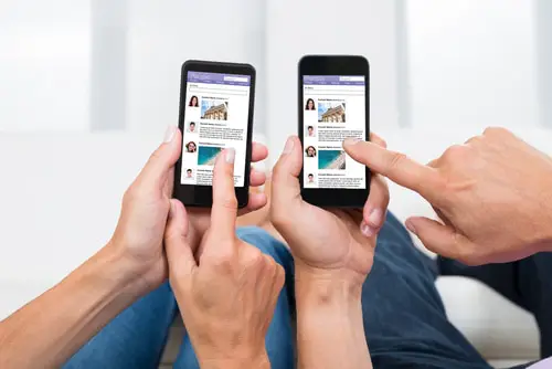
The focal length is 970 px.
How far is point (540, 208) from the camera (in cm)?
69.6
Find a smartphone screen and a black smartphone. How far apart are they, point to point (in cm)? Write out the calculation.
Smartphone screen: at (214, 125), depth: about 78.2 cm
Black smartphone: at (331, 127), depth: about 79.5 cm
Gap in the image plane: about 9.5 cm
Depth gap = 79.5 - 78.2 = 1.3 cm
Distance = sqrt(gap in the image plane^2 + depth gap^2) = sqrt(9.5^2 + 1.3^2) = 9.6 cm
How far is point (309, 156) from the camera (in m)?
0.80
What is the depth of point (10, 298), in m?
1.01
